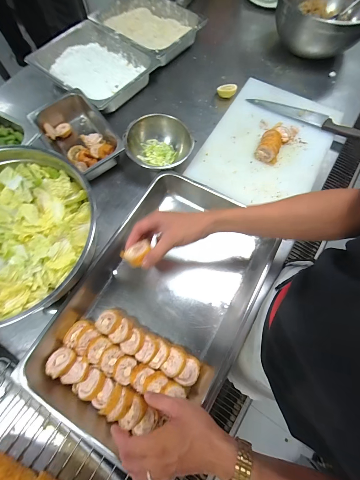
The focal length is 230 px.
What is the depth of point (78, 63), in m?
0.68
